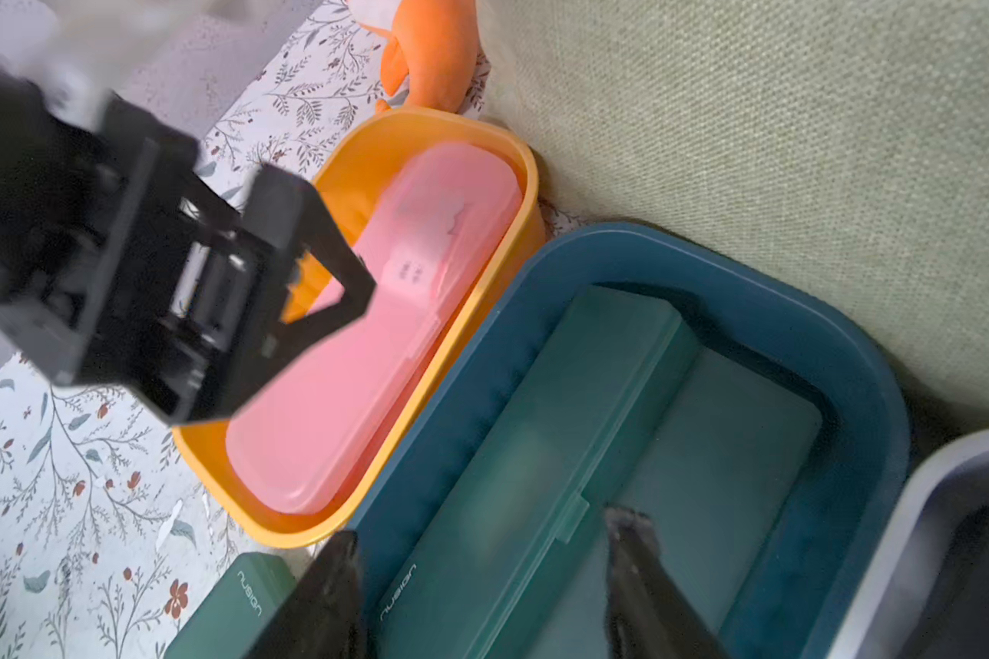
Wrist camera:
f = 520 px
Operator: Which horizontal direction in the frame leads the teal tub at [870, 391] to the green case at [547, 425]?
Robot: left
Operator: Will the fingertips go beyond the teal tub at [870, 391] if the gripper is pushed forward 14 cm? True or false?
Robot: true
